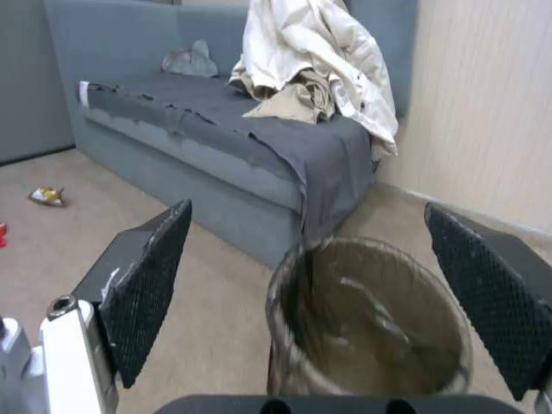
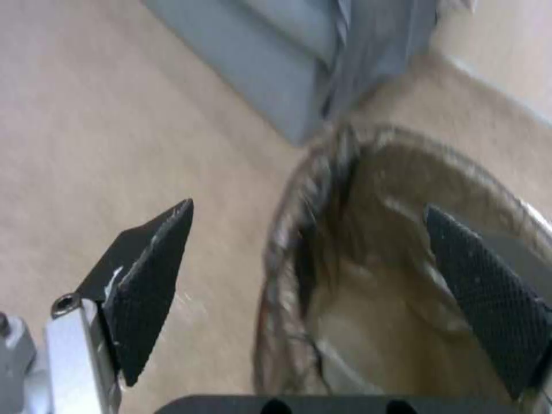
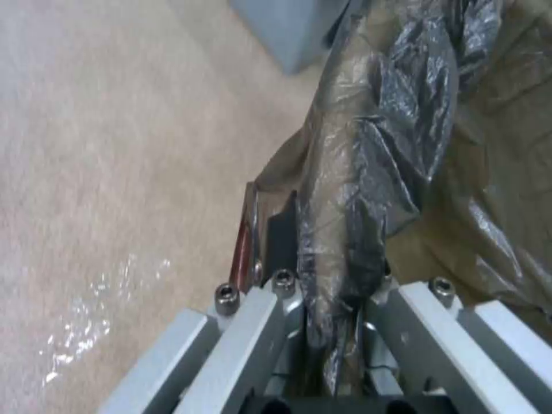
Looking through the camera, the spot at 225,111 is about 43.8 centimeters away.
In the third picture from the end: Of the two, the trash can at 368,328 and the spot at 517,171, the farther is the spot at 517,171.
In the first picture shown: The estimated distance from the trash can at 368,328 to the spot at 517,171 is 93.0 centimeters.
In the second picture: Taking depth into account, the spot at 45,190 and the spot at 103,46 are 35.2 centimeters apart.
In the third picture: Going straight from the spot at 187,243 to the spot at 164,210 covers 4.4 centimeters.
